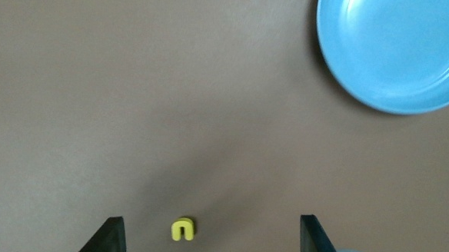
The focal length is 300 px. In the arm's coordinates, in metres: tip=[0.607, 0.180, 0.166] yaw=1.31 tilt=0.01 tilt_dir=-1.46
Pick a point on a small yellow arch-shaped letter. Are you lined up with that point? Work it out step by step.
Small yellow arch-shaped letter: pixel (184, 225)
Where the gripper would land: (223, 146)
Error right in the image ≈ -0.045 m
Error up in the image ≈ -0.088 m
Image right, in the arm's axes = (cos(yaw), sin(yaw)) = (cos(1.31), sin(1.31)) = (0.258, 0.966)
Image up, in the arm's axes = (-sin(yaw), cos(yaw)) = (-0.966, 0.258)
Move = error right * image right + error up * image up = -0.045 * (0.258, 0.966) + (-0.088) * (-0.966, 0.258) = (0.073, -0.066) m
New position = tip + move = (0.607, 0.180) + (0.073, -0.066) = (0.680, 0.114) m
Length of the move = sqrt(0.073^2 + (-0.066)^2) = 0.098 m
Lined up (within 0.02 m)? 0.098 >= 0.02, so no
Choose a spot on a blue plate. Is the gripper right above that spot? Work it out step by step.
Blue plate: pixel (397, 8)
Where the gripper would land: (223, 146)
Error right in the image ≈ 0.186 m
Error up in the image ≈ 0.148 m
Image right, in the arm's axes = (cos(yaw), sin(yaw)) = (cos(1.31), sin(1.31)) = (0.258, 0.966)
Image up, in the arm's axes = (-sin(yaw), cos(yaw)) = (-0.966, 0.258)
Move = error right * image right + error up * image up = 0.186 * (0.258, 0.966) + 0.148 * (-0.966, 0.258) = (-0.095, 0.218) m
New position = tip + move = (0.607, 0.180) + (-0.095, 0.218) = (0.512, 0.398) m
Length of the move = sqrt((-0.095)^2 + 0.218^2) = 0.238 m
Lined up (within 0.02 m)? 0.238 >= 0.02, so no
